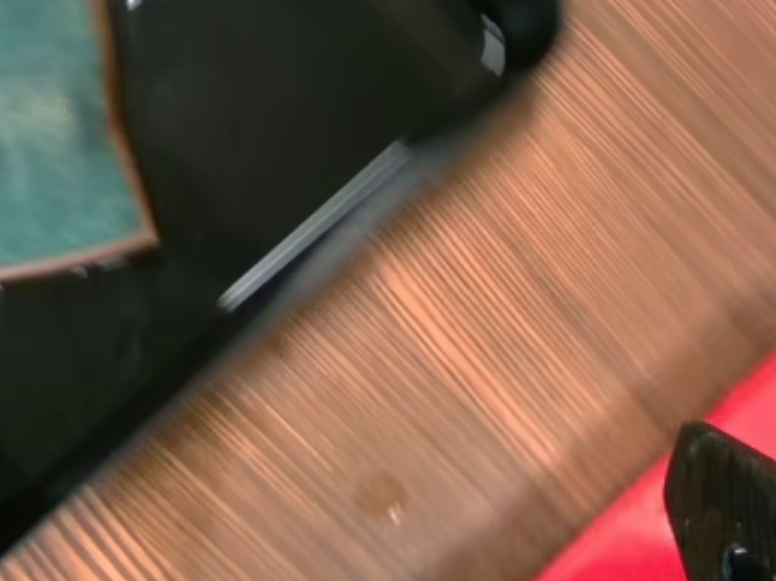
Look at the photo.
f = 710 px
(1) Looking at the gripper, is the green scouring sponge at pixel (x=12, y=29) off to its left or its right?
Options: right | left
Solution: left
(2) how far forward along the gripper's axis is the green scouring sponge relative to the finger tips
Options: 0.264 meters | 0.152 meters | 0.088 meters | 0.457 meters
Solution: 0.152 meters
